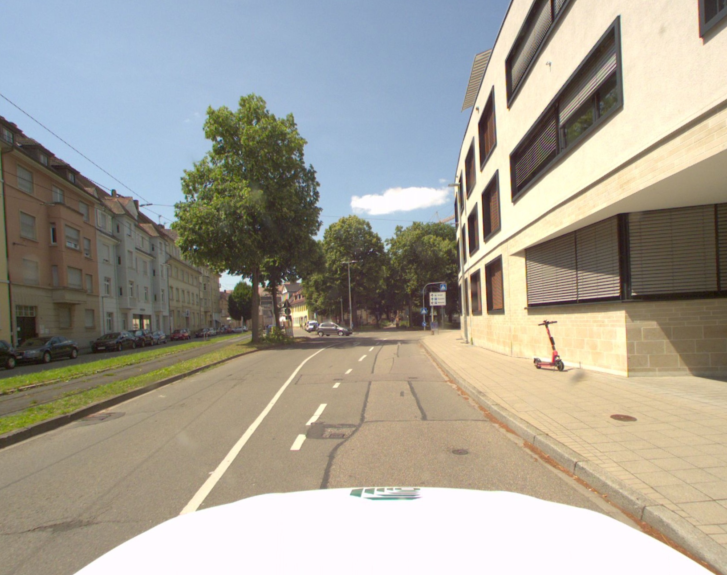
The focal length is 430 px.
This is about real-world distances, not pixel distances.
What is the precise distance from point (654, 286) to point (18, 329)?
1401 inches

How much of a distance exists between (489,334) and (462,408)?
11.3m

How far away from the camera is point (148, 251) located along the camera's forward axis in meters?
57.2

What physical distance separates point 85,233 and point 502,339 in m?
38.9

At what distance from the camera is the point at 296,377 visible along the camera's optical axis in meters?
12.3

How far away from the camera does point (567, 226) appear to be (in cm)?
1017

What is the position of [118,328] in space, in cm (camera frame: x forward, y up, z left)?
(4522, -424, 2513)

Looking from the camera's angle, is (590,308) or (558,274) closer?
(590,308)

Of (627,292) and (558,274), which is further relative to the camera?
(558,274)

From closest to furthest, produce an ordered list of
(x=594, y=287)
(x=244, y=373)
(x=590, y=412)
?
(x=590, y=412) → (x=594, y=287) → (x=244, y=373)

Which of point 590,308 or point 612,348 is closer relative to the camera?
point 612,348

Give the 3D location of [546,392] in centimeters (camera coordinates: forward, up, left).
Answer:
(743, -184, -326)

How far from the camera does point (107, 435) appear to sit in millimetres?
6583

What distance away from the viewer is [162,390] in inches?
435

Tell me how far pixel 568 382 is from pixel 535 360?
301 cm

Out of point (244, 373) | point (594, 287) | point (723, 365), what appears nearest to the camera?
point (723, 365)

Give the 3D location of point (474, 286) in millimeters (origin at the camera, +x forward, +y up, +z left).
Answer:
(22574, 18, -5889)

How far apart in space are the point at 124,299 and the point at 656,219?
47.9 meters

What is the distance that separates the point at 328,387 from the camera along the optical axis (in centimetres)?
1002

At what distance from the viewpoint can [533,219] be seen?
1196cm

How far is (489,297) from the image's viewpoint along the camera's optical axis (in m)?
18.2

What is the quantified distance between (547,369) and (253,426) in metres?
7.21

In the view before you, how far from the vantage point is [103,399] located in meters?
9.28
